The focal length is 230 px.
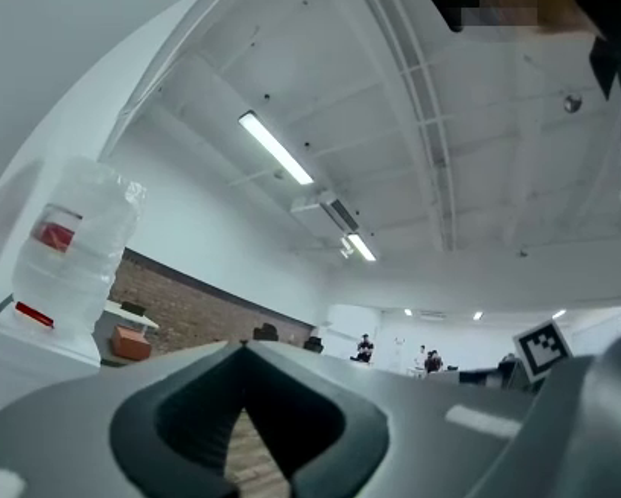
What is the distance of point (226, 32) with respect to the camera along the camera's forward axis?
1.50 meters

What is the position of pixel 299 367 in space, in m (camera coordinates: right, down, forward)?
(-0.003, 0.046, 0.086)

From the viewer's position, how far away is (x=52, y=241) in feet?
0.96

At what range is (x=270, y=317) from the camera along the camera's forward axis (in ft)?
13.83

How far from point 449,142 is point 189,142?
10.494 feet

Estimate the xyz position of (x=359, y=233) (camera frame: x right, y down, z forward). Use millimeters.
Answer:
(783, -235, 3744)

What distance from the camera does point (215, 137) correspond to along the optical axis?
2.62m

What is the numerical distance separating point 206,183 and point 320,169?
161.7 centimetres

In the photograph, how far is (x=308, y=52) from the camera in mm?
1754

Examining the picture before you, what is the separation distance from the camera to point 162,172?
2364mm

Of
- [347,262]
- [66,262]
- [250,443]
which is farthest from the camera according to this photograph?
[347,262]

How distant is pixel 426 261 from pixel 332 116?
11.770 feet

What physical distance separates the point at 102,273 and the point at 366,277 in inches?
202.96

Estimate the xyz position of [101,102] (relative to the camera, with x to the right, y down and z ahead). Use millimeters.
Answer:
(-693, -518, 489)

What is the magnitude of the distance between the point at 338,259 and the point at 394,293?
4.666ft

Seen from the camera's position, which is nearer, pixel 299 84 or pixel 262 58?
pixel 262 58

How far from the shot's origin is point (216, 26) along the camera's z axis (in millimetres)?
1430

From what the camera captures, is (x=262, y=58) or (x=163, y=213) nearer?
(x=262, y=58)

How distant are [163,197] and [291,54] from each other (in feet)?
7.11

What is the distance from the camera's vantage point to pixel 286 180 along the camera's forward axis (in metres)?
3.27

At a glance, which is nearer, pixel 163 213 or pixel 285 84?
pixel 285 84

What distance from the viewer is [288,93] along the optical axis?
2147 millimetres

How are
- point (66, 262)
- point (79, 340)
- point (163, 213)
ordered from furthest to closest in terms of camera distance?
point (163, 213)
point (79, 340)
point (66, 262)
